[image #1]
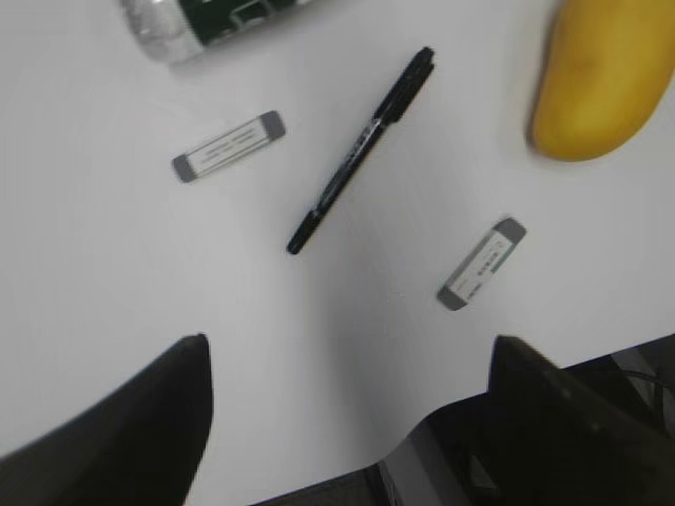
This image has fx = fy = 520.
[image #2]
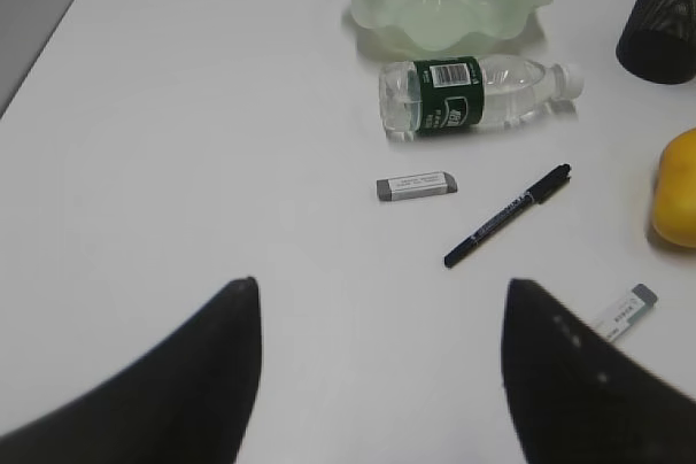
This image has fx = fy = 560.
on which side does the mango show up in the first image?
right
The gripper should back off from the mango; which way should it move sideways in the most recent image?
left
